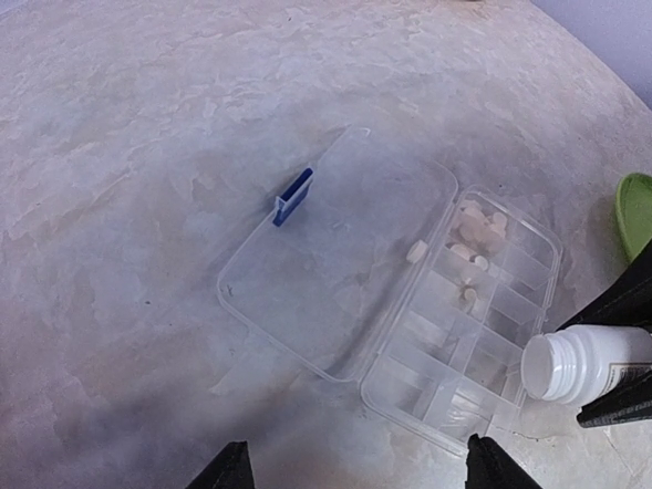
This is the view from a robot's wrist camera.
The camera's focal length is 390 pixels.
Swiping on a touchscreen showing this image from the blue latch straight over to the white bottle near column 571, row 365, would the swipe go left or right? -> Right.
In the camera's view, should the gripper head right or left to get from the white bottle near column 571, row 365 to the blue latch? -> Left.
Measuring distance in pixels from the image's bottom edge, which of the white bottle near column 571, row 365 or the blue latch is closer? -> The white bottle.
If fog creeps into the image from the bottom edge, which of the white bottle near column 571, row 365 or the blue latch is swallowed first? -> The white bottle.
